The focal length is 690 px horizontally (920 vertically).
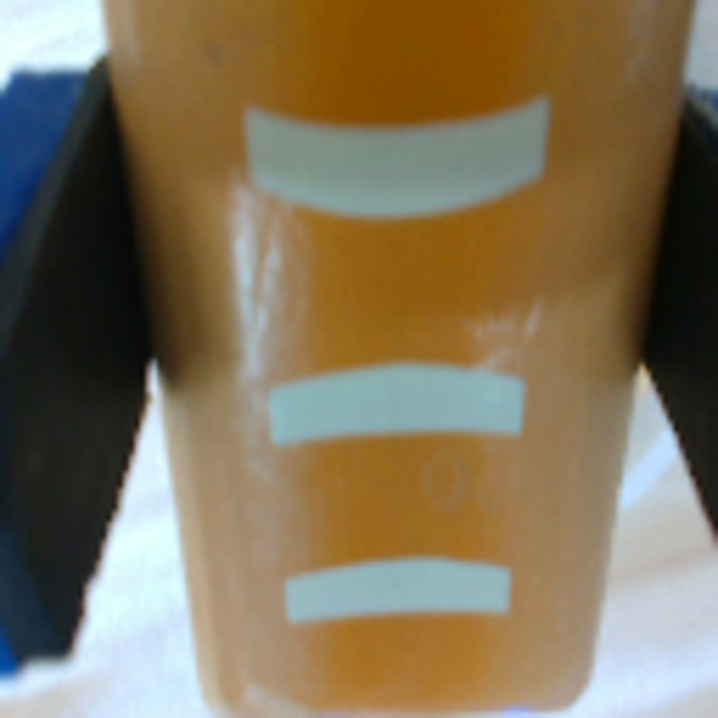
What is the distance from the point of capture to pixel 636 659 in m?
0.351

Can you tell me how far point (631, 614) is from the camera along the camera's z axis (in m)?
0.337

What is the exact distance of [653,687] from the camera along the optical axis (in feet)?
1.189

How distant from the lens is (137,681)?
310mm

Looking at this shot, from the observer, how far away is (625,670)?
0.353 metres

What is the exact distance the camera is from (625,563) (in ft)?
1.059

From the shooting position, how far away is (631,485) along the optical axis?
11.99 inches

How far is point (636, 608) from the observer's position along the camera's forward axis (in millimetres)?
336

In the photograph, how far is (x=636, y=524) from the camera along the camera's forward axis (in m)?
0.314
